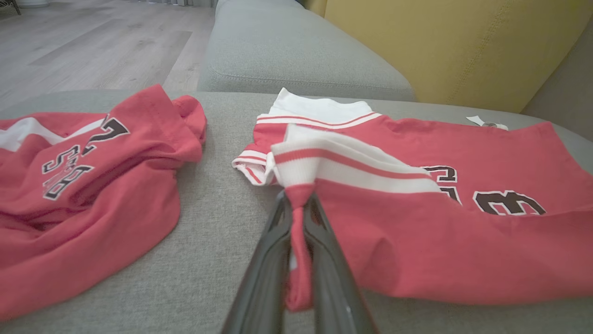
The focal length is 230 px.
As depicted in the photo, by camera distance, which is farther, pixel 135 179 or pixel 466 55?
pixel 466 55

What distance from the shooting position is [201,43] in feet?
5.49

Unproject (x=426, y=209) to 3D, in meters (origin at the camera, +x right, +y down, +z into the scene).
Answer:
(0.077, 0.019, 0.133)

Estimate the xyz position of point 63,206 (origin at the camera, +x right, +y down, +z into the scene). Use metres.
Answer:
(-0.129, 0.016, 0.119)

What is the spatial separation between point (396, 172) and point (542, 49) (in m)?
0.70

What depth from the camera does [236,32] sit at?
64.2 centimetres

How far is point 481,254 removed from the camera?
0.422 ft

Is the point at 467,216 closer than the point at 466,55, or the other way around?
the point at 467,216

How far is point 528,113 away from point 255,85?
0.79 meters

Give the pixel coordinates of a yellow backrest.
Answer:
(463,46)

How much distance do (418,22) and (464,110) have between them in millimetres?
390

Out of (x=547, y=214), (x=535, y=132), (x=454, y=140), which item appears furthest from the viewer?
(x=535, y=132)

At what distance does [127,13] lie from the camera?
2093mm

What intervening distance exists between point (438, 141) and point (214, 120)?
270mm

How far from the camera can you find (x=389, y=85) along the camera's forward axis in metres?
0.58

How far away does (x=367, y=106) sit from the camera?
0.31m

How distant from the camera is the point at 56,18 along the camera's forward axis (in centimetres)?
174.0

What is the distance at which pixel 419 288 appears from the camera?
0.388 ft

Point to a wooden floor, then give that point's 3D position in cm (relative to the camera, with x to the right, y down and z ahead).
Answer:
(92, 46), at (-131.1, -84.5, 137.7)
